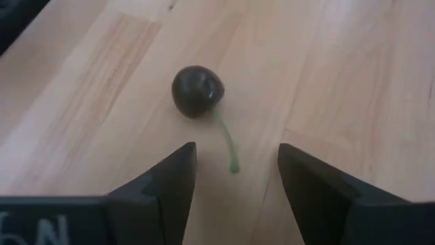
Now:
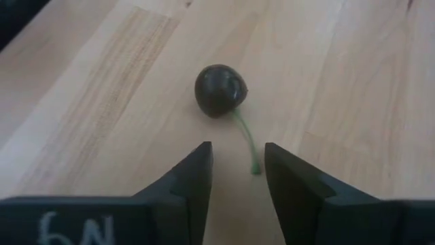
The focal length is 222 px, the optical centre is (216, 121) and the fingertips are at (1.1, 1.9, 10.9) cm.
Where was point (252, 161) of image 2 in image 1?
[231, 159]
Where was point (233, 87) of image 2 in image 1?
[209, 88]
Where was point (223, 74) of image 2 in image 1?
[199, 75]
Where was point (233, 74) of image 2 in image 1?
[209, 75]
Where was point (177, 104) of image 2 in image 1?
[158, 106]
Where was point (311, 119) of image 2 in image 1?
[291, 116]
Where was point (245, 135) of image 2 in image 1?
[224, 134]
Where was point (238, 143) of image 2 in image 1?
[218, 142]
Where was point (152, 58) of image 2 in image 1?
[135, 63]
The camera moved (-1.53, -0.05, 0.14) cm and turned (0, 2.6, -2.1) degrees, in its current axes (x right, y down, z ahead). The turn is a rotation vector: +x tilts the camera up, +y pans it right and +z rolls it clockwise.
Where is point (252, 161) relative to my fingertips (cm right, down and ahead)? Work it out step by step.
In image 1: (231, 159)
Lens distortion: small
With the camera's turn undone = (231, 159) rotated by (0, -2.6, 2.1) degrees = (220, 159)
Shift in x = 220 − 252 = -32 px
Pixels from centre = 220 − 216 = 4 px
Depth = (focal length × move right − pixels from centre × move ahead) ÷ shift = (222 × (-1.53) − 4 × 0.14) ÷ (-32) = (-339.66 − 0.56) ÷ (-32) = -340.22 ÷ (-32) = 10.6 cm
Right of the camera = (x − centre x) × depth ÷ focal length = (252 − 216) × 10.6 ÷ 222 = 1.7 cm
Down from the camera = (y − centre y) × depth ÷ focal length = (161 − 121) × 10.6 ÷ 222 = 1.9 cm
Offset = (right, down, depth) − fingertips = (1.7, 1.9, 10.6) − (1.1, 1.9, 10.9) = (0.6, 0.0, -0.3) cm
Is that point where the fingertips would close? yes
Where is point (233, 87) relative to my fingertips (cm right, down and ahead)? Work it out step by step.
In image 1: (209, 88)
Lens distortion: small
With the camera's turn undone = (209, 88) rotated by (0, -2.6, 2.1) degrees = (200, 88)
Shift in x = 200 − 233 = -33 px
Pixels from centre = 200 − 216 = -16 px
Depth = (focal length × move right − pixels from centre × move ahead) ÷ shift = (222 × (-1.53) − (-16) × 0.14) ÷ (-33) = (-339.66 − (-2.24)) ÷ (-33) = -337.42 ÷ (-33) = 10.2 cm
Right of the camera = (x − centre x) × depth ÷ focal length = (233 − 216) × 10.2 ÷ 222 = 0.8 cm
Down from the camera = (y − centre y) × depth ÷ focal length = (87 − 121) × 10.2 ÷ 222 = -1.6 cm
Offset = (right, down, depth) − fingertips = (0.8, -1.6, 10.2) − (1.1, 1.9, 10.9) = (-0.3, -3.5, -0.7) cm
Is that point where the fingertips would close? no
